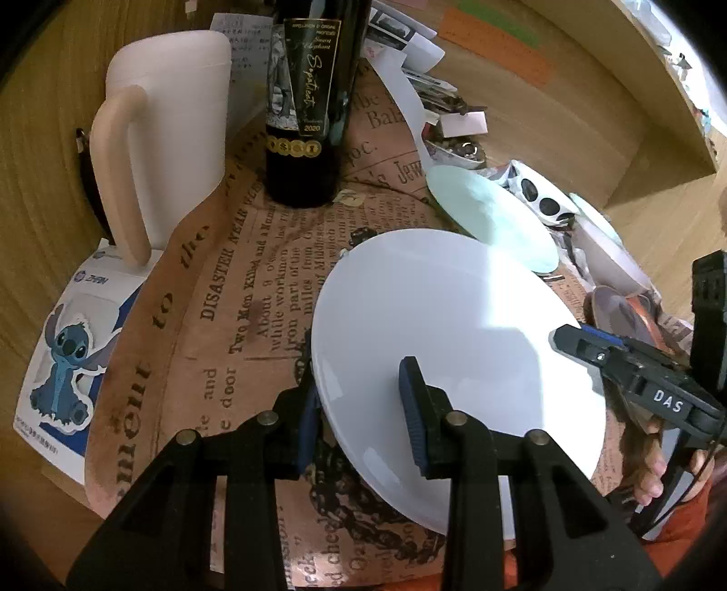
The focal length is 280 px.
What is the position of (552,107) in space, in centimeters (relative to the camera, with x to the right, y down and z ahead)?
(33.1, -32.5, 32.0)

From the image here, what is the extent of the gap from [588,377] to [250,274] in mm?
247

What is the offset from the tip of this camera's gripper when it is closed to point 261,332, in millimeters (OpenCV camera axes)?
(-54, -14, 12)

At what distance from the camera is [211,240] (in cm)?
16.9

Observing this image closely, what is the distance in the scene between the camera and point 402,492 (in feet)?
0.263

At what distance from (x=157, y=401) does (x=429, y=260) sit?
178 millimetres

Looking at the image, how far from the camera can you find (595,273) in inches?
10.29

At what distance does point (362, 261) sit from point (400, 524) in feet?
0.443

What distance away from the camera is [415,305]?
16.1 cm

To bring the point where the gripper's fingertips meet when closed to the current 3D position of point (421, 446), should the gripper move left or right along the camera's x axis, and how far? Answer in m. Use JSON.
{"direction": "right", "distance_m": 0.017}

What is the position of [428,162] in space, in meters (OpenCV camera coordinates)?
(0.080, -0.161, 0.309)

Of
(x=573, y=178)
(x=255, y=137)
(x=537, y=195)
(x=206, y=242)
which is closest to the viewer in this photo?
(x=206, y=242)

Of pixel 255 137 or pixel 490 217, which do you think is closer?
pixel 255 137

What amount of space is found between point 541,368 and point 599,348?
44 mm

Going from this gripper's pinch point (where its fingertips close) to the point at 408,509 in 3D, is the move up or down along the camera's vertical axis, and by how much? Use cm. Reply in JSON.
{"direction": "down", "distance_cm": 3.9}

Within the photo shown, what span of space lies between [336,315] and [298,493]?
82 millimetres

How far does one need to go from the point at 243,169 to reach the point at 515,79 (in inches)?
16.91

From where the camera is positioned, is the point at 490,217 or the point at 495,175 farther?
the point at 495,175

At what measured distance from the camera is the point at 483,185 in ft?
1.106

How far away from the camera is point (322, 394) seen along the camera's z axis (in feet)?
0.317

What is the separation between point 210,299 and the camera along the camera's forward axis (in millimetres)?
153

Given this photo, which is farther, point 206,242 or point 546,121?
point 546,121

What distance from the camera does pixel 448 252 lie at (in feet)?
0.615

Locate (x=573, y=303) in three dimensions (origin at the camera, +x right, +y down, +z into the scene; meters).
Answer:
(0.219, 0.010, 0.231)

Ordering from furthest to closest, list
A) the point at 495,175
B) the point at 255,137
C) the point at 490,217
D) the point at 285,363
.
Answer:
1. the point at 495,175
2. the point at 490,217
3. the point at 255,137
4. the point at 285,363

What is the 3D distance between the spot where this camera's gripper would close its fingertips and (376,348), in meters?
0.011

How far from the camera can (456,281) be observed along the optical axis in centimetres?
18.2
